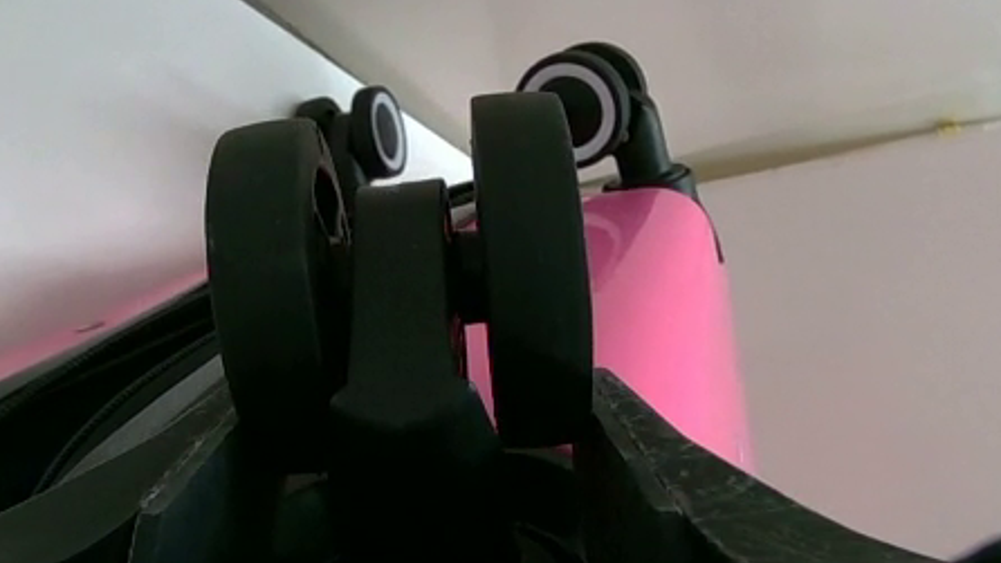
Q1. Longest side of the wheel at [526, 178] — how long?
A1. 53 millimeters

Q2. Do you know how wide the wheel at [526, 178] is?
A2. 14 millimeters

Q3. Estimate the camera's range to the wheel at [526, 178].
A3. 125 millimeters

